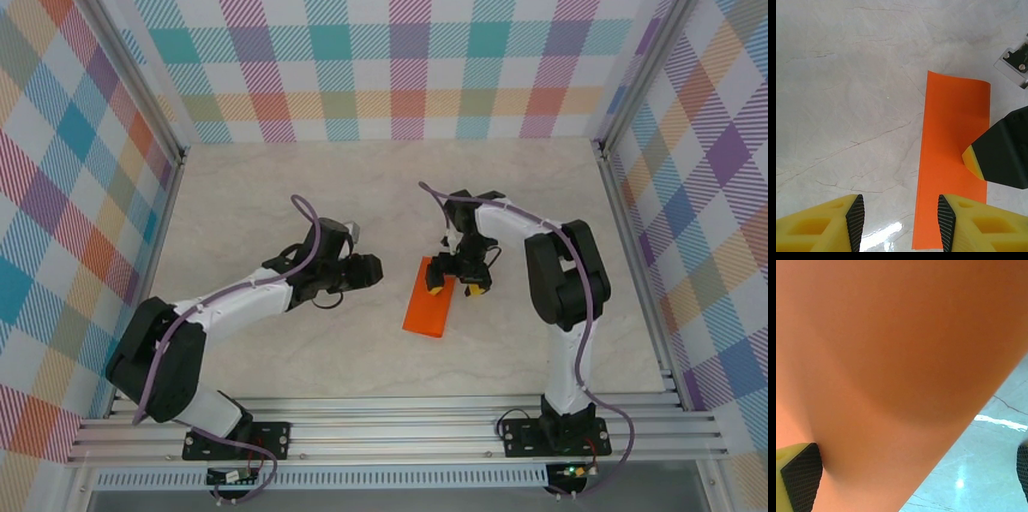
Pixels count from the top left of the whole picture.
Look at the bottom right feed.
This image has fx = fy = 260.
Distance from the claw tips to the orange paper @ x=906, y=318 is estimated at 0.053 metres.
